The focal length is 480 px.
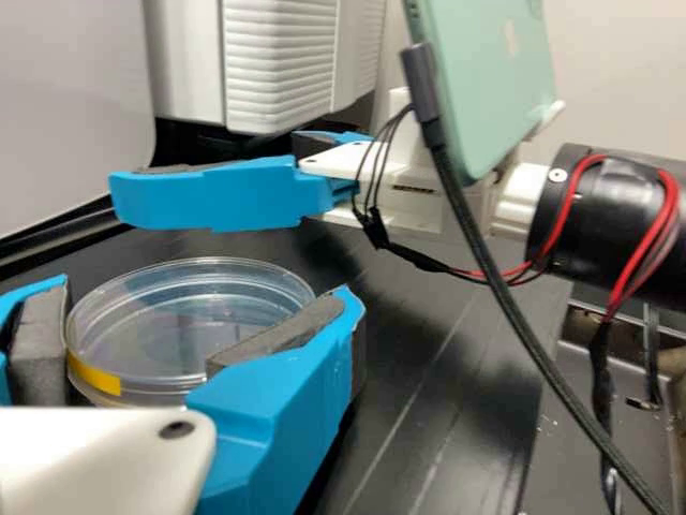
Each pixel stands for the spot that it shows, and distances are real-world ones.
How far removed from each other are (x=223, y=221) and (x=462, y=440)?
0.481 feet

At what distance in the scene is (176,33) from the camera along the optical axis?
14.05 inches

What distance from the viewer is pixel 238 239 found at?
0.300m

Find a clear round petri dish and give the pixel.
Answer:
(194, 323)

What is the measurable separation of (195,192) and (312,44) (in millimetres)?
225

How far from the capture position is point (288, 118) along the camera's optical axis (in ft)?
1.283

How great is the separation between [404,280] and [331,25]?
0.268 metres

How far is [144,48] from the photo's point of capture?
1.092ft

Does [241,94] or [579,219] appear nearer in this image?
[579,219]

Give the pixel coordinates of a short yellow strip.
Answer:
(94, 374)

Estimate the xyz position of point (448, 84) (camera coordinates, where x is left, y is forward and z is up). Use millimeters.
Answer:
(-31, 139, 48)

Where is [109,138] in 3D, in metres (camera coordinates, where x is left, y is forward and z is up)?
(0.153, 0.322, 0.076)

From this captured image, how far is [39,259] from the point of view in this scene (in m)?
0.294

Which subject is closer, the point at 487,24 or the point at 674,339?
the point at 487,24

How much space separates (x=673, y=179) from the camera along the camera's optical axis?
0.175 metres

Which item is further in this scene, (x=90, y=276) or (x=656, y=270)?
(x=90, y=276)

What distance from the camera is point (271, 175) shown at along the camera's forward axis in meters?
0.231

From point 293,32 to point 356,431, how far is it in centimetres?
30.2

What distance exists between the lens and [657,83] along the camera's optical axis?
1.758ft
